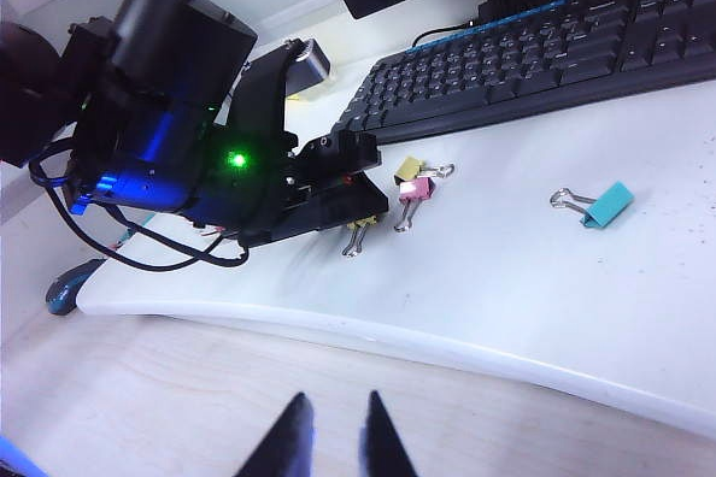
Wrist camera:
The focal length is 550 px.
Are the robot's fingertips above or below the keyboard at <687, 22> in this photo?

below

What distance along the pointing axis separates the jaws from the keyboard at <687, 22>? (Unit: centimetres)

31.2

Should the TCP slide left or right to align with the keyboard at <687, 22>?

right

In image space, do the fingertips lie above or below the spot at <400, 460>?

above

